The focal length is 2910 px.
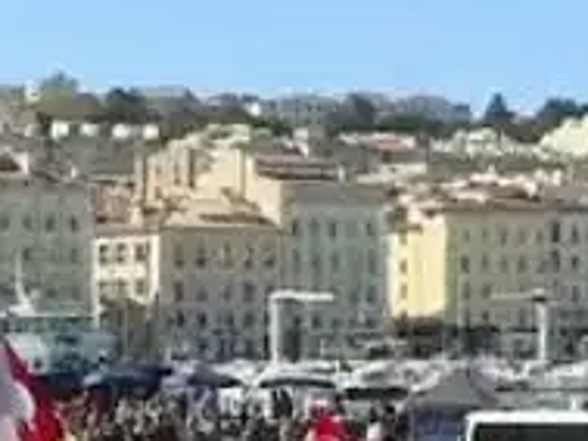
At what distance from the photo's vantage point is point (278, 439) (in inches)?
1376

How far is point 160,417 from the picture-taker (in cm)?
3979

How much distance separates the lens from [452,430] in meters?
33.3

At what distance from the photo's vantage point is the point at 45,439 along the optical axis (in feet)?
38.8
